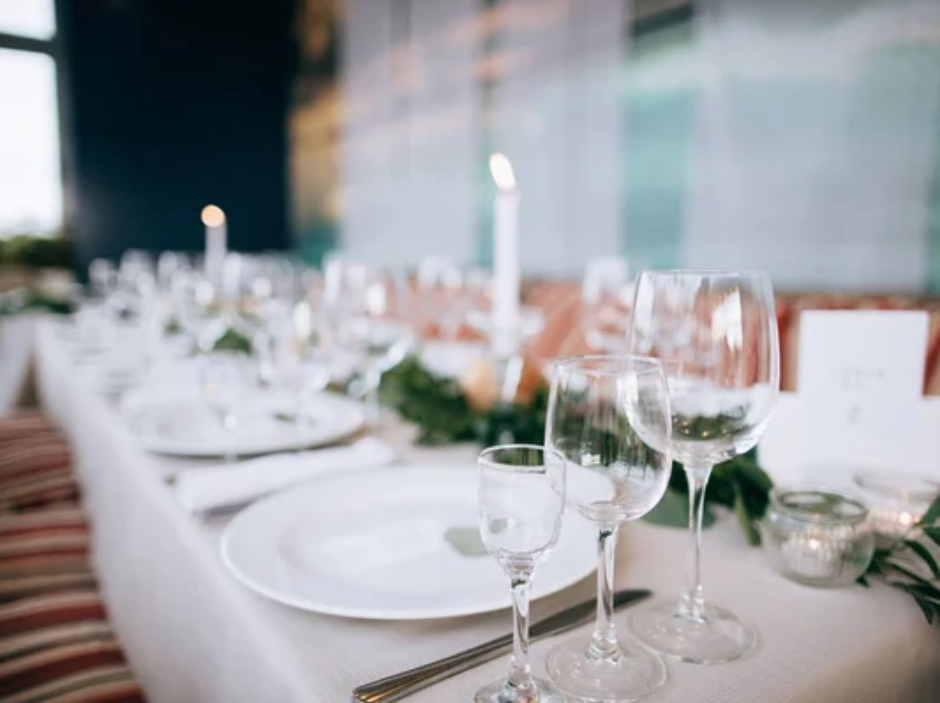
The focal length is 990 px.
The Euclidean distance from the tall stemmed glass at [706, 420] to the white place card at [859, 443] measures 7.3 inches.
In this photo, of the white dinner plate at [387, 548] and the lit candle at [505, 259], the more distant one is the lit candle.
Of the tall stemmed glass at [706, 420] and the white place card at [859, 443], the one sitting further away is the white place card.
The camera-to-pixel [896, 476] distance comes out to 27.6 inches.
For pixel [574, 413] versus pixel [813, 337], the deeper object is pixel [813, 337].
